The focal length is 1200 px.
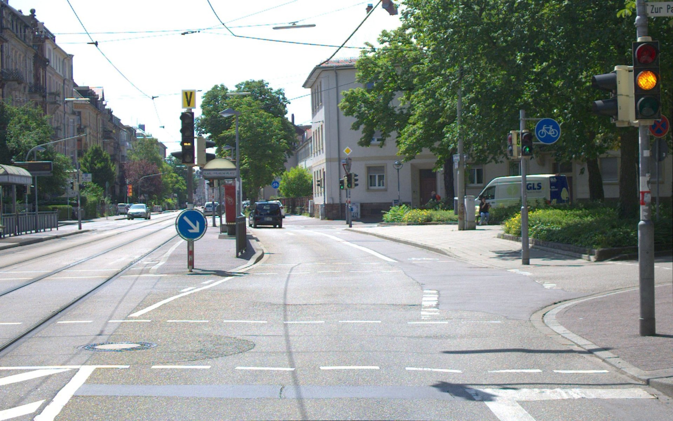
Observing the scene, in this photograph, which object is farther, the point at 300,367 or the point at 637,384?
the point at 300,367

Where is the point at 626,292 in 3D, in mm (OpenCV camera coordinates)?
(4868, 1428, 19972)

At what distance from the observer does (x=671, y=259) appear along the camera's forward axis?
29.4 m

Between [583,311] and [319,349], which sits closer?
[319,349]

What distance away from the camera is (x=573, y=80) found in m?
30.6

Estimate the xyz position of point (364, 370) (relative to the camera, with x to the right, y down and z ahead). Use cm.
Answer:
(27, 146, 1079)

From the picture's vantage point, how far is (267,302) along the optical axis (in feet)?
60.8

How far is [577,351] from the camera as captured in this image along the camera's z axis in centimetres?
1256

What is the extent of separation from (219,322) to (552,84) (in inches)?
745

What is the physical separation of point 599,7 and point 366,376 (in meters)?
21.1

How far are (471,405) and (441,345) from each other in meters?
3.91

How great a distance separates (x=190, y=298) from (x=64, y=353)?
7.32 metres

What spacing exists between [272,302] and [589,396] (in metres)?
9.53

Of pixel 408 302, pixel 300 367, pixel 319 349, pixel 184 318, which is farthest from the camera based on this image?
pixel 408 302

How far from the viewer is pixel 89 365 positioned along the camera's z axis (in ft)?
36.3

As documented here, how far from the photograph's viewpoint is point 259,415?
851 cm

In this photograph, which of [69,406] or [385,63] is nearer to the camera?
[69,406]

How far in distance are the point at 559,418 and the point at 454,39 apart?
979 inches

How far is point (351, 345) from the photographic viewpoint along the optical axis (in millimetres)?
12847

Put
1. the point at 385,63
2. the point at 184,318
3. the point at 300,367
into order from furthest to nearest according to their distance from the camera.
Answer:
the point at 385,63 → the point at 184,318 → the point at 300,367

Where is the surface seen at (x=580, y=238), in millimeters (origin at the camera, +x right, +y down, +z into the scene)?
(6364, 825, 30985)

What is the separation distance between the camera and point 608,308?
17339mm

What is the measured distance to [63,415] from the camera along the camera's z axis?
8441mm
